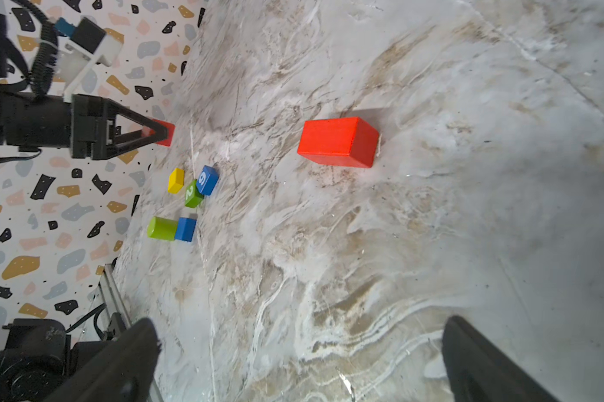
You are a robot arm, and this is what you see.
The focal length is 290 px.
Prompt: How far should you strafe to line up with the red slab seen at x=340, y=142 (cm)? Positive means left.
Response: -3.1

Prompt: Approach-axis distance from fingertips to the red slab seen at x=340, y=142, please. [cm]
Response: 14.0

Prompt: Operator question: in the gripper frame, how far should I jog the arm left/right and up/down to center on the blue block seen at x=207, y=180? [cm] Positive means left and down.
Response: [+12.6, +11.1]

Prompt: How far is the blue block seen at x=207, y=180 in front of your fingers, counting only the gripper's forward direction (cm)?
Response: 29.2

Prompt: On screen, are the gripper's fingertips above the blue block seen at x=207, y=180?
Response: no

